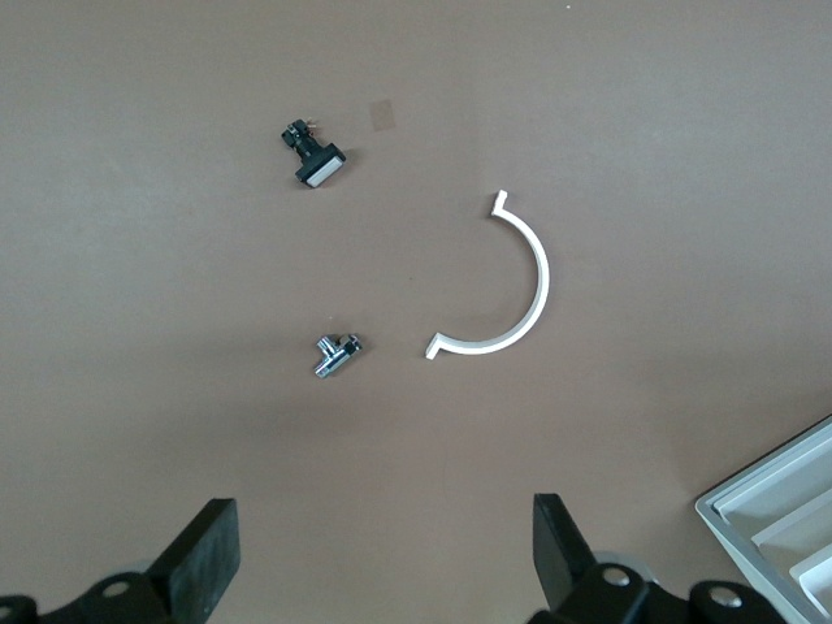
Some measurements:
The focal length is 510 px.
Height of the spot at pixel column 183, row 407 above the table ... 0.000 m
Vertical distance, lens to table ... 0.556 m
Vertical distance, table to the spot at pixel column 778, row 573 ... 0.140 m
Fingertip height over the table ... 0.405 m
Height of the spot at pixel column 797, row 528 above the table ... 0.100 m
